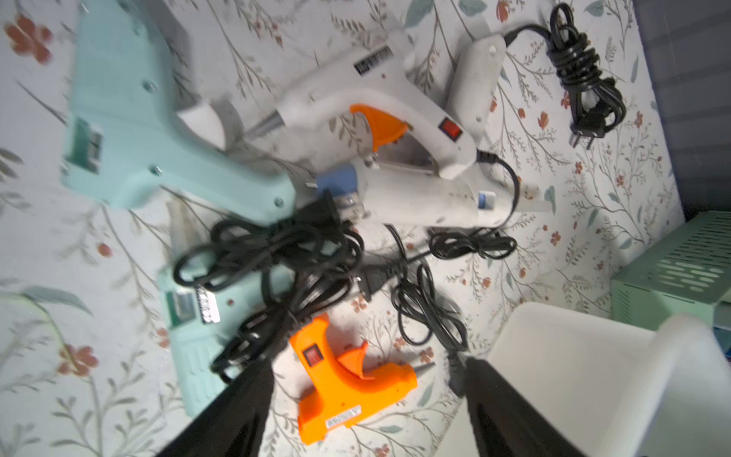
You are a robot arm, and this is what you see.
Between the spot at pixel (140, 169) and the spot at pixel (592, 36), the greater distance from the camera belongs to the spot at pixel (592, 36).
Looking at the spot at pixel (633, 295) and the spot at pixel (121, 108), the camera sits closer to the spot at pixel (121, 108).
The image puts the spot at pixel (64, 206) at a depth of 14 cm.
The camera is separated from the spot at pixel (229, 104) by 16 cm.
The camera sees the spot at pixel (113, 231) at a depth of 15 cm.
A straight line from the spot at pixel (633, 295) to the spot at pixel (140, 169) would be 53 cm long.
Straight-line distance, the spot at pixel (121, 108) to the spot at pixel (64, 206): 7 cm.
